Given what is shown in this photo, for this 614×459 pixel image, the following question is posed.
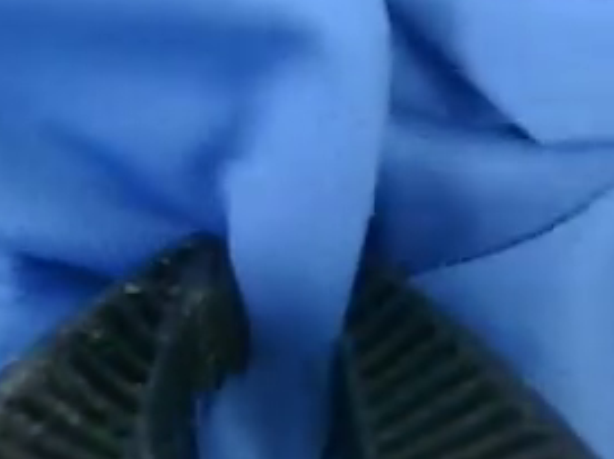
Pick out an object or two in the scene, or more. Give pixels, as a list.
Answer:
- blue shirt [70, 5]

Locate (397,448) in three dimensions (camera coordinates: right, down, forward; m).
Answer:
(0.008, 0.020, 0.096)

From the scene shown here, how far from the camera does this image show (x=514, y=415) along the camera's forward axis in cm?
9.9

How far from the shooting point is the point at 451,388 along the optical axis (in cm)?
10.3

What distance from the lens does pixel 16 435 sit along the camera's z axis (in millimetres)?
96

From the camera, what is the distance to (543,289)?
0.389 feet

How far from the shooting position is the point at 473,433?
9.7 cm

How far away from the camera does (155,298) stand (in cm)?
11.8

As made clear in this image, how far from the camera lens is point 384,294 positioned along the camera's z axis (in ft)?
0.389

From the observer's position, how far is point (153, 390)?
4.10 inches
